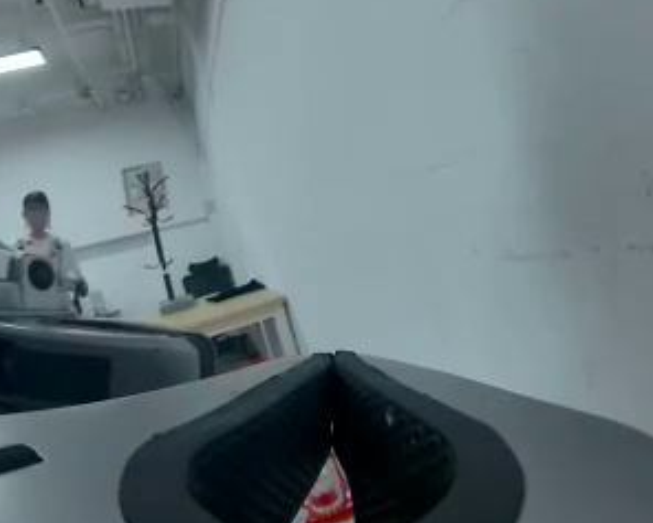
Q1. Estimate the camera's range to the spot at pixel (462, 58).
A1. Around 0.32 m

Q2. Judging by depth only, is the spot at pixel (115, 171) nearer to the viewer than the spot at pixel (568, 157)?
A2. No

Q3. Tell me how far into the scene the spot at pixel (576, 310) sits, measured from the camera.
A3. Around 0.29 m

Q4. distance camera the spot at pixel (29, 34)
A4. Around 1.79 m

